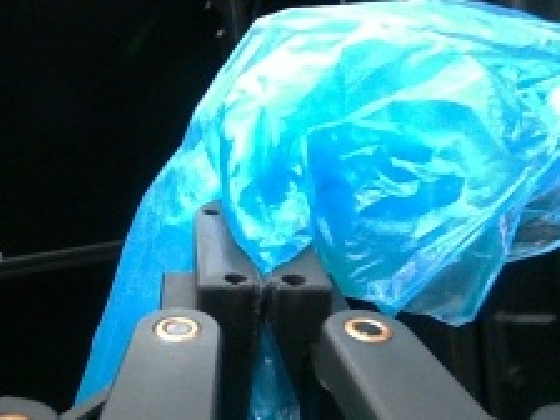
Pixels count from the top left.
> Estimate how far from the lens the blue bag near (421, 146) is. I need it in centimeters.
It's about 11.1 centimeters away.
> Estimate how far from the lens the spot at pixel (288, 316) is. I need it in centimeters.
It's about 8.3 centimeters away.
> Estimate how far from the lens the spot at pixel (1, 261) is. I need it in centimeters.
It's about 104.5 centimeters away.
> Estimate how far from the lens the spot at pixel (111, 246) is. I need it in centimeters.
It's about 121.1 centimeters away.
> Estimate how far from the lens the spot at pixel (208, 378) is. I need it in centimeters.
It's about 6.2 centimeters away.
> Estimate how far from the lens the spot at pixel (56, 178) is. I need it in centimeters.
It's about 114.8 centimeters away.
